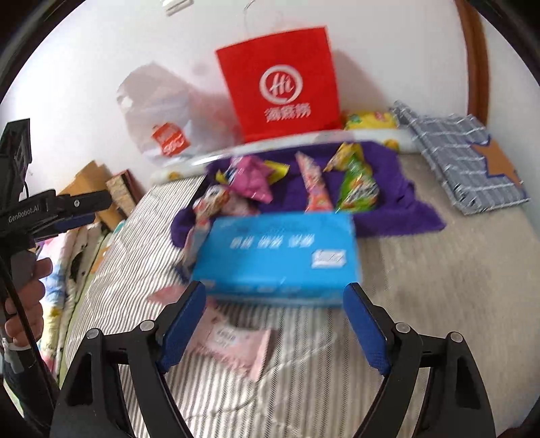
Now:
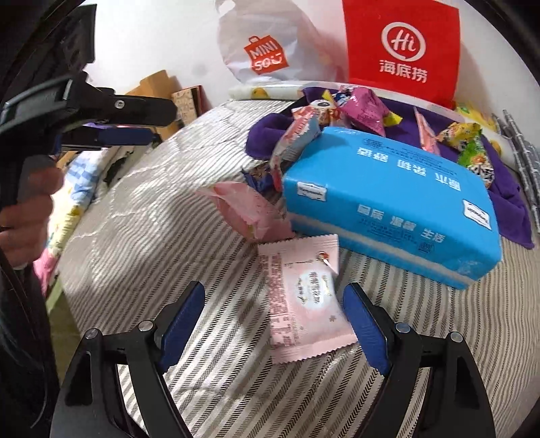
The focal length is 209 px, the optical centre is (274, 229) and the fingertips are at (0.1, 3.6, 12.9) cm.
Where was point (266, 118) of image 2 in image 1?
[178, 216]
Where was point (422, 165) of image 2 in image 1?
[280, 234]
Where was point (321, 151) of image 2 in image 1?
[208, 252]
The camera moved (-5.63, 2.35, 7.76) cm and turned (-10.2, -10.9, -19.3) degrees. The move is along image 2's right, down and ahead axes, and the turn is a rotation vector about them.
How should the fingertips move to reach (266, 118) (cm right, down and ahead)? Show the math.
Match in image 1: (178, 216)
Lens distortion: too large to triangulate
Estimated depth ~ 22.6 cm
Right of the camera ~ -0.9 cm
Down from the camera ~ -13.4 cm
From the fingertips = (right, down, depth) - fingertips = (-0.9, -13.4, 22.6) - (0.1, 3.6, 12.9) = (-1.0, -17.0, 9.7) cm
Would closing now pinch that exact spot? no
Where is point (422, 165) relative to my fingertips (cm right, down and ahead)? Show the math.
Match in image 1: (280, 234)
Lens distortion: too large to triangulate
Estimated depth ~ 11.1 cm
Right of the camera ~ 10.1 cm
Down from the camera ~ -4.4 cm
From the fingertips = (right, down, depth) - fingertips = (10.1, -4.4, 11.1) - (0.1, 3.6, 12.9) = (10.0, -8.0, -1.8) cm
Would closing now pinch that exact spot? no
